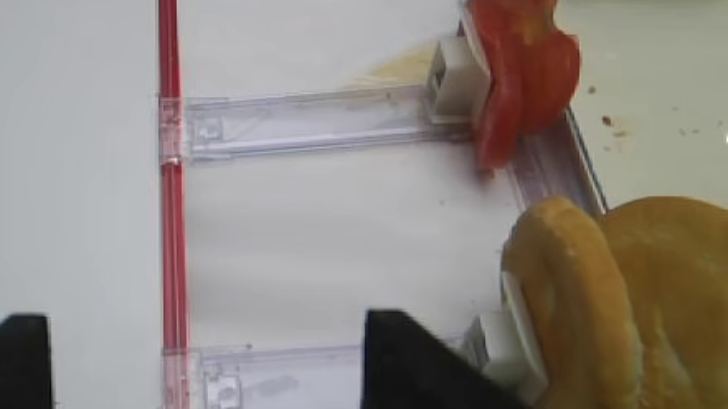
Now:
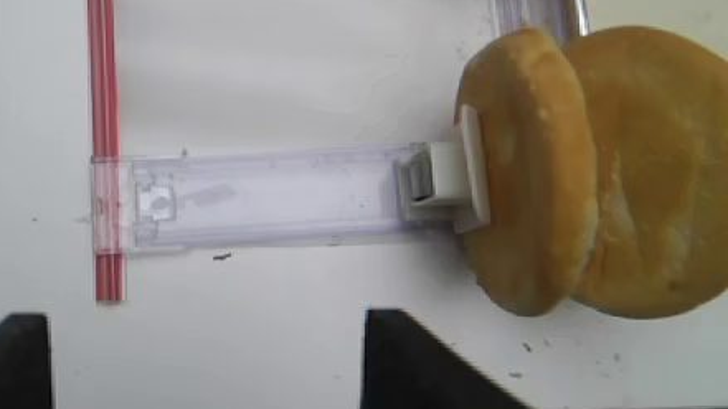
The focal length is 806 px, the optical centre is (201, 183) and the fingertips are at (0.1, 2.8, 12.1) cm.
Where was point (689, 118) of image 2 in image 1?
[712, 263]
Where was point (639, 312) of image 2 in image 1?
out of view
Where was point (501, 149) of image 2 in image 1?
[544, 306]
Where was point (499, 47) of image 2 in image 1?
[526, 215]
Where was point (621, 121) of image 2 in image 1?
[653, 277]
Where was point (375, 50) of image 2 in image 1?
[420, 252]
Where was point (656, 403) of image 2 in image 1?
out of view
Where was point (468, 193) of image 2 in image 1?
[521, 353]
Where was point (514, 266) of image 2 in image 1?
out of view
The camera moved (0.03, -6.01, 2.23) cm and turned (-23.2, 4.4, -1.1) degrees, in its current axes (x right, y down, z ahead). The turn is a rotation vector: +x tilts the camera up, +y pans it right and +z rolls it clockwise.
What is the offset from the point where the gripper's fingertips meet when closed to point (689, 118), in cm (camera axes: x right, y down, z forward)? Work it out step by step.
Same point in image 1: (712, 263)
Lens distortion: small
Without the rotation = (712, 263) rotated by (23.2, -4.4, 1.1) degrees = (648, -58)
Shift in y = -58 - 118 = -176 px
Pixels from centre = -58 - 183 = -241 px
Depth = (focal length * move down - pixels from centre * move ahead) / shift = (806 * (-6.01) - (-241) * 2.23) / (-176) = (-4844.06 - (-537.43)) / (-176) = -4306.63 / (-176) = 24.5 cm
Right of the camera ~ 14.7 cm
Down from the camera ~ -1.9 cm
Offset = (right, down, depth) - fingertips = (14.7, -1.9, 24.5) - (0.1, 2.8, 12.1) = (14.6, -4.7, 12.4) cm
If I closed now, would that point be between the fingertips? no
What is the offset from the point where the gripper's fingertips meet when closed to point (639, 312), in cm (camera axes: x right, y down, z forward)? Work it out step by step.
Same point in image 1: out of view, so can't triangulate
Depth ~ 25.8 cm
Right of the camera = (x - centre x) * depth / focal length = (639 - 201) * 25.8 / 806 = 14.0 cm
Down from the camera = (y - centre y) * depth / focal length = (312 - 183) * 25.8 / 806 = 4.1 cm
Offset = (right, down, depth) - fingertips = (14.0, 4.1, 25.8) - (0.1, 2.8, 12.1) = (13.9, 1.3, 13.7) cm
If I closed now, would that point be between the fingertips? no
